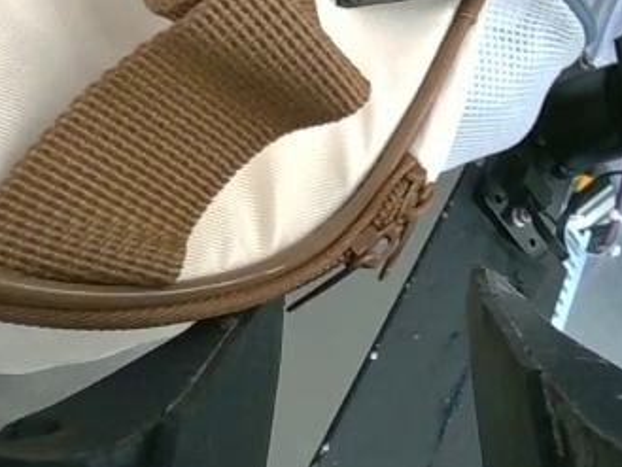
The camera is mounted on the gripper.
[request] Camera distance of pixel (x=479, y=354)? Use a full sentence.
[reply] The z-distance from the camera to pixel (x=479, y=354) is 0.124 m.
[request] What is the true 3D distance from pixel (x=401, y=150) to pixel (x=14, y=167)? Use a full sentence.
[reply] As the crow flies, pixel (x=401, y=150) to pixel (x=14, y=167) is 0.068 m.
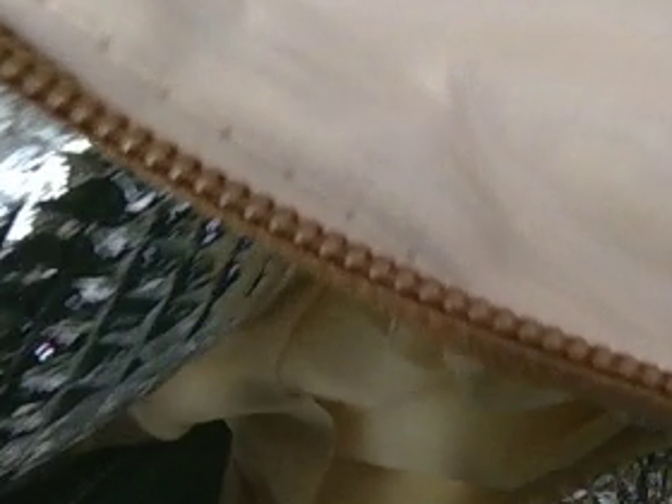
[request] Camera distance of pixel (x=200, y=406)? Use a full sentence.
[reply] The z-distance from the camera to pixel (x=200, y=406) is 0.105 m.
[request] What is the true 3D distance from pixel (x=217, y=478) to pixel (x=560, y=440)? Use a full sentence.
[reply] As the crow flies, pixel (x=217, y=478) to pixel (x=560, y=440) is 0.042 m.
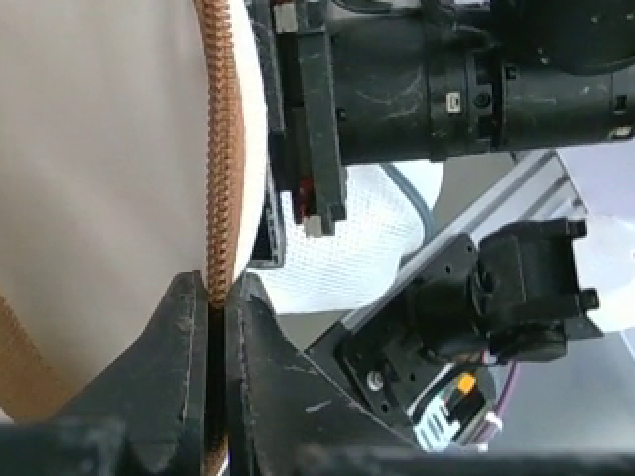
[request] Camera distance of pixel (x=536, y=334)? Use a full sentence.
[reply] The z-distance from the camera to pixel (x=536, y=334) is 0.525 m.
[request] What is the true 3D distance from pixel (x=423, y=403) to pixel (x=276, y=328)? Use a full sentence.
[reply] As the crow flies, pixel (x=423, y=403) to pixel (x=276, y=328) is 0.514 m.
